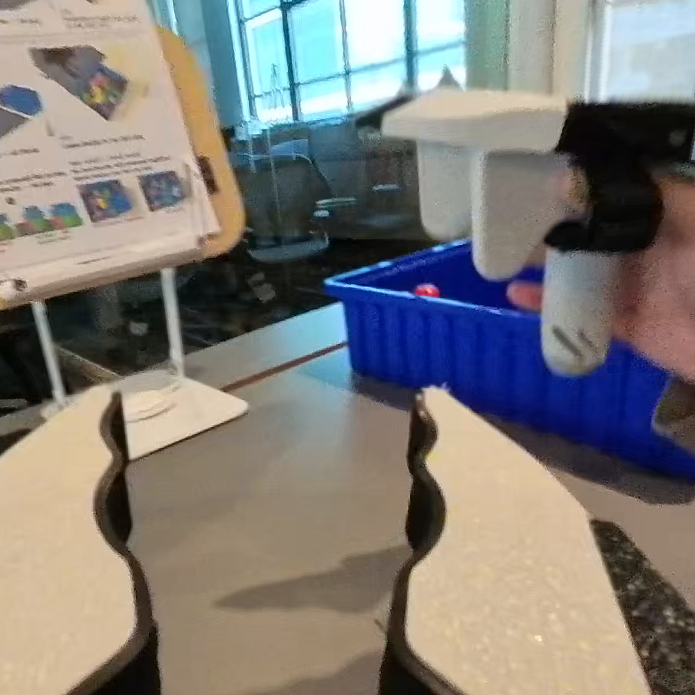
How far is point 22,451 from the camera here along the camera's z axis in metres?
0.096

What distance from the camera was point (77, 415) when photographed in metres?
0.108

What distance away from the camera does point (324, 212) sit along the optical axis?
13.047 feet

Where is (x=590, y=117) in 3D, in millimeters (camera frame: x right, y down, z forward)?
(73, -68, 217)

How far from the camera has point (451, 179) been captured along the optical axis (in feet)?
0.993

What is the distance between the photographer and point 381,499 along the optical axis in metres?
0.455

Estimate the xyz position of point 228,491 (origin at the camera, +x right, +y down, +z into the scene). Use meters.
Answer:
(-0.100, 0.119, 0.481)

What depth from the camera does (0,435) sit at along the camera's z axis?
62.9 centimetres

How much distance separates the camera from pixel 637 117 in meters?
0.219

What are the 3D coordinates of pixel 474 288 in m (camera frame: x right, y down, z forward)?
(0.150, -0.064, 0.823)

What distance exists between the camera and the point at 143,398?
26.16 inches

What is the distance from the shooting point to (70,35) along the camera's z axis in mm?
609
